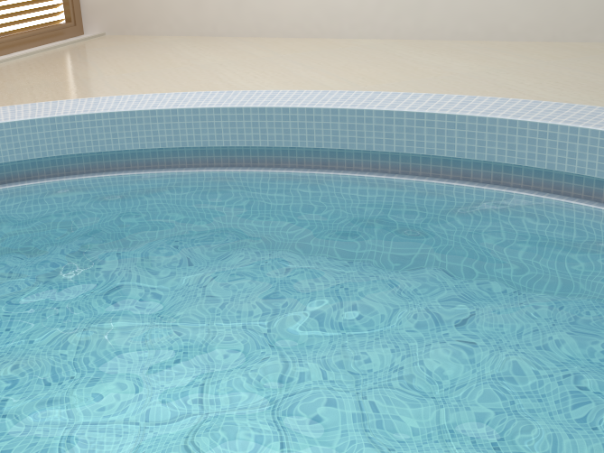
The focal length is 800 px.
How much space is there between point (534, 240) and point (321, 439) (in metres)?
1.43

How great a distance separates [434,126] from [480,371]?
1611mm

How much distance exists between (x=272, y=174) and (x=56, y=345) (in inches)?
67.3

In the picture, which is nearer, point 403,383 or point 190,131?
point 403,383

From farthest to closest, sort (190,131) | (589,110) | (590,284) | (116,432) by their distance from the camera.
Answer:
1. (190,131)
2. (589,110)
3. (590,284)
4. (116,432)

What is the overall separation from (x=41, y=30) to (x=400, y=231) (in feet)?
14.8

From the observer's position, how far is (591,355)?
231cm

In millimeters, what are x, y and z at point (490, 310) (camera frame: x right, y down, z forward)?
(593, 265, 2575)

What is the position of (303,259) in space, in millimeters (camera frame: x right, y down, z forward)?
(6, 122, 2986)

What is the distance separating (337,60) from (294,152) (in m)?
1.52

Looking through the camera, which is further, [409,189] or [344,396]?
[409,189]

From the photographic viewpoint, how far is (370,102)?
12.5ft

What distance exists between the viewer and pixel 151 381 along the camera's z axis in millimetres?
2256

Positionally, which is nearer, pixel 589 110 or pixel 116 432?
pixel 116 432

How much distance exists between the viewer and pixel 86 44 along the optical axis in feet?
21.2

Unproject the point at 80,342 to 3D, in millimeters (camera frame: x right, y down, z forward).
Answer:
(-685, 359, 2468)

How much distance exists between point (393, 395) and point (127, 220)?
1.67 meters

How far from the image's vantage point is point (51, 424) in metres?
2.08

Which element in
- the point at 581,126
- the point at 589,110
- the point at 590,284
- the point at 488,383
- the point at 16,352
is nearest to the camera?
the point at 488,383

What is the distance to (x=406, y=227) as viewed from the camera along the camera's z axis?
323cm

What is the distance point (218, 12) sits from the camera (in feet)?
21.2

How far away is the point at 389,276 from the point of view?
2828 millimetres

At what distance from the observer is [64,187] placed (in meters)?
3.87
